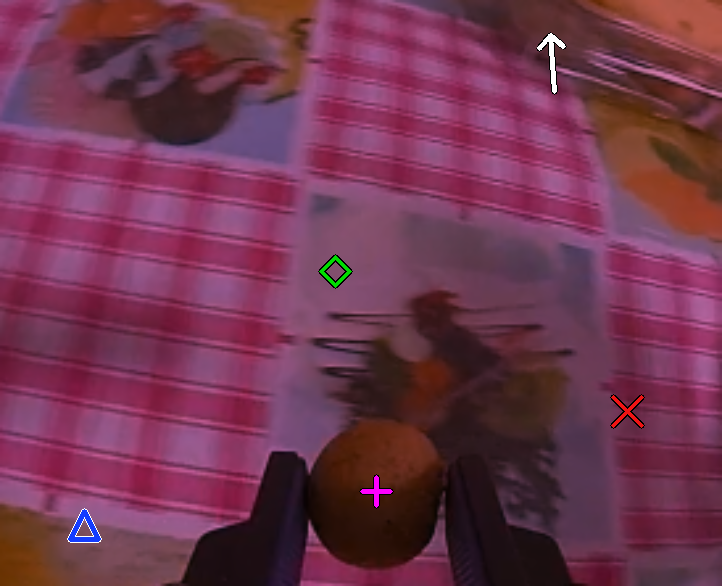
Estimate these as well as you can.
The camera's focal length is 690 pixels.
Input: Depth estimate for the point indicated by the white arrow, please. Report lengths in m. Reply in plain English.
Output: I'd say 0.290 m.
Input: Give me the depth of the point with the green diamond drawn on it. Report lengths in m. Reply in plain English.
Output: Close to 0.233 m.
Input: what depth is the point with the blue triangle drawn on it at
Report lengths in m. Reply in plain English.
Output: The depth is 0.176 m.
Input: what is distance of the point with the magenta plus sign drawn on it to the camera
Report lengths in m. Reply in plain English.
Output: The camera is 0.104 m from the point with the magenta plus sign drawn on it.
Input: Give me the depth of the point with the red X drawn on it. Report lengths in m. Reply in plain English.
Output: That's 0.236 m.
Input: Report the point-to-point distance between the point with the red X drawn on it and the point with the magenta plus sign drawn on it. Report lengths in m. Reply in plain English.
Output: The distance is about 0.163 m.
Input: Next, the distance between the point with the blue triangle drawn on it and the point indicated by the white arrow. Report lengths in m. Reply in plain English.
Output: I'd say 0.272 m.
